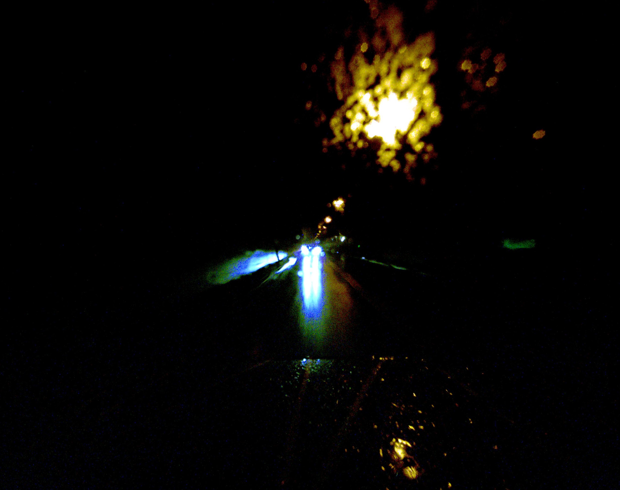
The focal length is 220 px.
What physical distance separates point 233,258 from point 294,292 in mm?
3466

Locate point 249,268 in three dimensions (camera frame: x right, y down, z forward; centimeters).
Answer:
(-335, 115, 1184)

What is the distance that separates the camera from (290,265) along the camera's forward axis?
18.6 metres

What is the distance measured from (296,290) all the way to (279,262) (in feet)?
41.1

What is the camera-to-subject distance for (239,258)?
1072 cm

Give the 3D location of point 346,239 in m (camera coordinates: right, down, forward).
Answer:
(7.20, -1.66, 43.79)

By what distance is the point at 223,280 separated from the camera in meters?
8.28

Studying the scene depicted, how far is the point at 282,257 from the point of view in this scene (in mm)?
24360

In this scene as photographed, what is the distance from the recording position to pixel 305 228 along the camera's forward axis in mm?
42916

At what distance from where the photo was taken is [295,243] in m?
45.6

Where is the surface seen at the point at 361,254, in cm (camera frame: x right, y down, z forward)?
(711, 103, 3106)

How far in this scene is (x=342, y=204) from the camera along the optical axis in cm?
1681

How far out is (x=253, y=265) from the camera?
1277 centimetres

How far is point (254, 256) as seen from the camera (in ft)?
43.6
